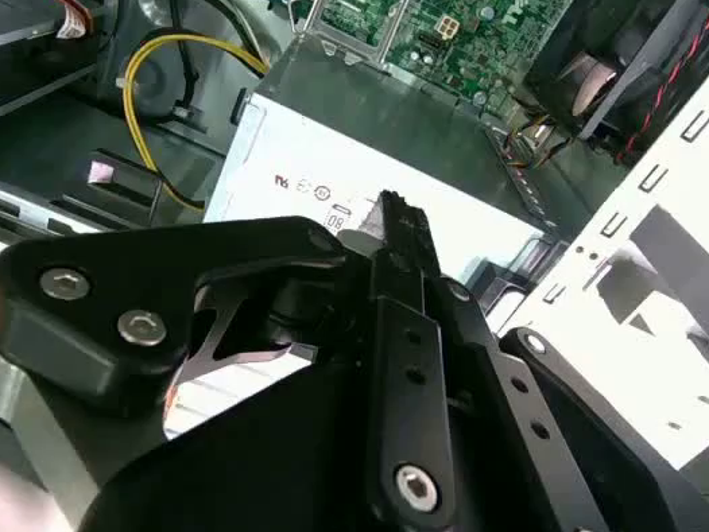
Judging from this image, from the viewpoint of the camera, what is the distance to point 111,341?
0.07m

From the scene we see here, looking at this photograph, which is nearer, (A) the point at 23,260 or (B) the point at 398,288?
(A) the point at 23,260

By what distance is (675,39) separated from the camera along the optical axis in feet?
0.60

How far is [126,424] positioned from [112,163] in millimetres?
179

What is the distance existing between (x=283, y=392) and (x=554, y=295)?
175mm

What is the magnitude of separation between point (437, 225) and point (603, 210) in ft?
0.21

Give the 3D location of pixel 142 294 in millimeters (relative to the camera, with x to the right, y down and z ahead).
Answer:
(-31, 4, 79)

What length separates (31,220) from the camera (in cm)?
22.2

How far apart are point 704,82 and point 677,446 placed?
474 millimetres

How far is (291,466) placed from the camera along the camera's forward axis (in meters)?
0.07

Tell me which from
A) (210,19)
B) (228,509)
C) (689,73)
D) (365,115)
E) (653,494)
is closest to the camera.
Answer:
(228,509)

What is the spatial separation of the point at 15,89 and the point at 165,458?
264 millimetres

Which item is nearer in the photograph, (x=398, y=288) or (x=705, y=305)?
(x=398, y=288)

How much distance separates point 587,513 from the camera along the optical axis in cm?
6.8

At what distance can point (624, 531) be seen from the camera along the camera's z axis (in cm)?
8.5

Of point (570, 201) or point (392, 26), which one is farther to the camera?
point (392, 26)

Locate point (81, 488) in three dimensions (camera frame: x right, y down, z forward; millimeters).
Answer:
(-34, 27, 65)

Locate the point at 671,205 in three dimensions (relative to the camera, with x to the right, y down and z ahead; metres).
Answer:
(0.230, -0.044, 0.383)

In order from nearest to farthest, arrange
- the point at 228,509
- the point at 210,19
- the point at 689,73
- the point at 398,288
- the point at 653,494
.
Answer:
the point at 228,509 → the point at 653,494 → the point at 398,288 → the point at 689,73 → the point at 210,19

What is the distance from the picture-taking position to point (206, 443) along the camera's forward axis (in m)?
0.07

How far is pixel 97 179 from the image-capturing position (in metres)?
0.23

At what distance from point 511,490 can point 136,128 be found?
26.5 centimetres

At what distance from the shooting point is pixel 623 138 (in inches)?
7.95
